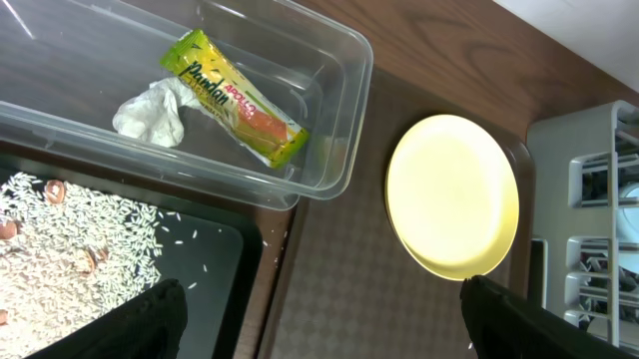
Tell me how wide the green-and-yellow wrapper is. ~43 mm.
